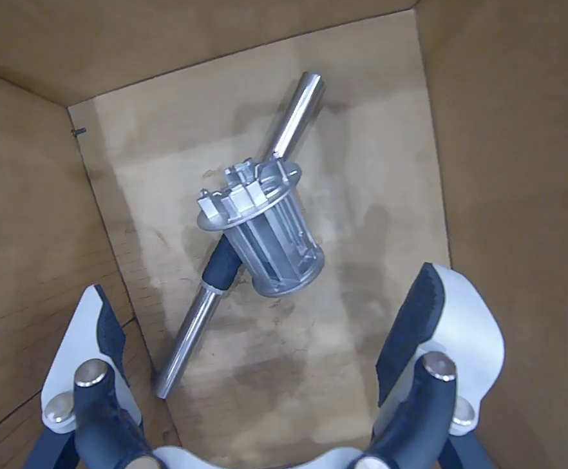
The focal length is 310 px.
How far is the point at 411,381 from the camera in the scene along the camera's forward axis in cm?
7.0

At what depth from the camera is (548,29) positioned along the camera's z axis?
4.11 inches

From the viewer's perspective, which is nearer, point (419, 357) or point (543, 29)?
point (419, 357)

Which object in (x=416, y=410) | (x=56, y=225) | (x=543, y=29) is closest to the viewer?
(x=416, y=410)

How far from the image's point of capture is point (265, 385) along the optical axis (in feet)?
0.722

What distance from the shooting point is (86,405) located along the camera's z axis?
69mm

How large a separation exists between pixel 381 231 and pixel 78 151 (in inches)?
7.91

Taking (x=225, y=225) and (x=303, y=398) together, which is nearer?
(x=225, y=225)

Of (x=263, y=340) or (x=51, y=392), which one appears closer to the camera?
(x=51, y=392)

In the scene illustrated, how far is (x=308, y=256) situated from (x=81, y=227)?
0.134 m

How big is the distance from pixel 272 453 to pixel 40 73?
0.287 meters

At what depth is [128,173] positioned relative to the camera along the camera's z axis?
196mm

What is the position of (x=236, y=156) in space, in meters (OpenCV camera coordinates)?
(-0.031, -0.047, 0.197)

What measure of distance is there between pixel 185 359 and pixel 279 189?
135 millimetres

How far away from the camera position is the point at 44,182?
15.7 centimetres

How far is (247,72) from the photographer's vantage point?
190 millimetres

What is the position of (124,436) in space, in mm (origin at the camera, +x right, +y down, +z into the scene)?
(-36, 46, 66)

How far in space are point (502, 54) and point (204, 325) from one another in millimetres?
207

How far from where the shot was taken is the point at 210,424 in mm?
224

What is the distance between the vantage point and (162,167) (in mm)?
197

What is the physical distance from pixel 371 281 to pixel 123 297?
0.167 m

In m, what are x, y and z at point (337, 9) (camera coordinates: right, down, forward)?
(0.028, -0.118, 0.166)

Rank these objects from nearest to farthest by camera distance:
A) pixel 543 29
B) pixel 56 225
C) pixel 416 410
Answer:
pixel 416 410 < pixel 543 29 < pixel 56 225
